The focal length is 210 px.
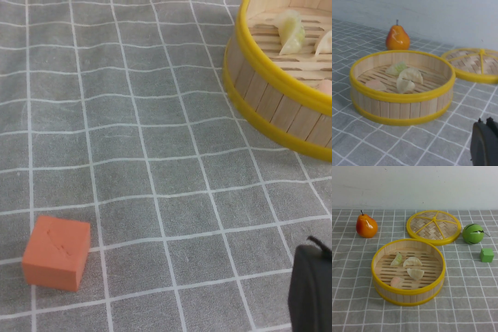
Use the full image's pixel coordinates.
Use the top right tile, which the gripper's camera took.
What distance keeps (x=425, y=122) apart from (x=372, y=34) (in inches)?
23.03

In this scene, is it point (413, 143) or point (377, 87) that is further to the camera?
point (377, 87)

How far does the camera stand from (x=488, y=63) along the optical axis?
58.1cm

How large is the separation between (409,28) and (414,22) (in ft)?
0.11

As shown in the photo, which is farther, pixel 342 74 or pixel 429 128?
pixel 342 74

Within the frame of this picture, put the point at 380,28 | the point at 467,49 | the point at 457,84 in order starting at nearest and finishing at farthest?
1. the point at 457,84
2. the point at 467,49
3. the point at 380,28

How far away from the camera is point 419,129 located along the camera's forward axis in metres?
0.39

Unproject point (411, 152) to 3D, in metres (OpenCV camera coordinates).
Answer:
(-0.005, 0.112, 0.333)

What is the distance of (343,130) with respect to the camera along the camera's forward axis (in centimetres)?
37.3

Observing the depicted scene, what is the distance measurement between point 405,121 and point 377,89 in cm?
8.9

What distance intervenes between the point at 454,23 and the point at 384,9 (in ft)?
0.95

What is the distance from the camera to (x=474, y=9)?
67.6 cm

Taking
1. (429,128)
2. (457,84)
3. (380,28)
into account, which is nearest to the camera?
(429,128)

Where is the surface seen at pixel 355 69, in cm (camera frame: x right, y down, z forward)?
(-12.7, -2.9, 43.9)

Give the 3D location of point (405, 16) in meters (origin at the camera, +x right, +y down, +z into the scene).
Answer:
(-0.037, -0.251, 0.796)

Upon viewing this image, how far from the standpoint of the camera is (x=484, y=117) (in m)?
0.42

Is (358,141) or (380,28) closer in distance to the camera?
(358,141)

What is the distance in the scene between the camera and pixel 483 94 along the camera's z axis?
0.50 m

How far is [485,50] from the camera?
2.102 ft

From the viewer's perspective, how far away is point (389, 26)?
850 mm

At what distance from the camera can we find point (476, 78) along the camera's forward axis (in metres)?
0.54

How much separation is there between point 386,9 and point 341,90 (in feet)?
1.51

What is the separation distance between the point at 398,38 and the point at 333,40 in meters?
0.32
